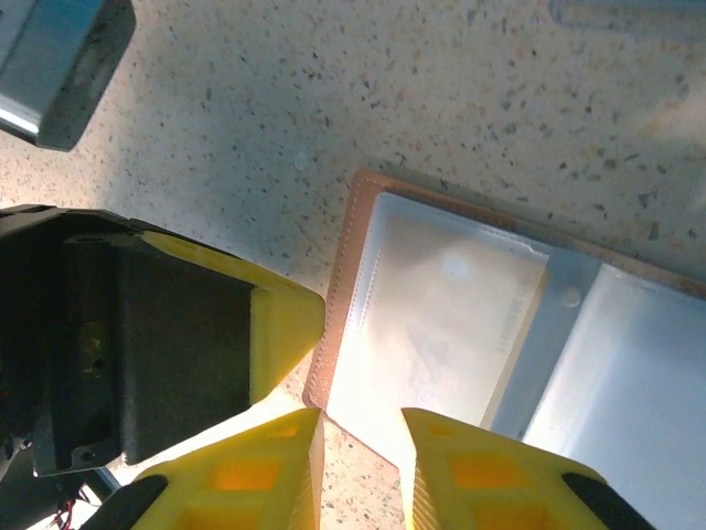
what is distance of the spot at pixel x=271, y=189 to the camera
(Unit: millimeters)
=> ~187 millimeters
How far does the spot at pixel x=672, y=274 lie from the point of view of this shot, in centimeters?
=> ~11.1 centimeters
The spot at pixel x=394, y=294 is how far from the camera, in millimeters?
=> ~159 millimeters
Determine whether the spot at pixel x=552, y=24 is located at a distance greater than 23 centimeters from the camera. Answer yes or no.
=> No
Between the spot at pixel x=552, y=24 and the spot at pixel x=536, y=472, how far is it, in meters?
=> ~0.114 meters
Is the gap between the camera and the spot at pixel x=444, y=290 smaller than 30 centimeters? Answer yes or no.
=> Yes
